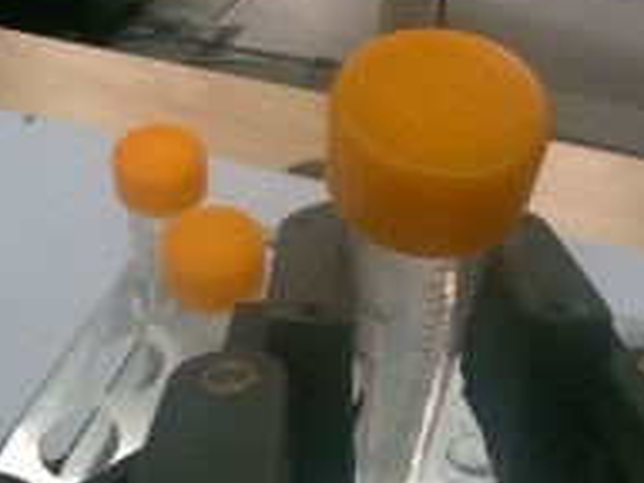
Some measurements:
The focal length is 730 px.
Question: What depth would a depth sensor at the camera report for the orange cap located at (x=441, y=139)? (Unit: mm) No need to be exact. Tell me briefly.
Answer: About 56 millimetres.

Question: does pixel (x=340, y=424) exceed 43 millimetres in distance from the camera
Return a boolean.
Answer: True

Question: Which lies at a shorter distance from the camera: pixel (x=316, y=48) or pixel (x=404, y=48)? Tell me briefly.
Answer: The nearer one is pixel (x=404, y=48).

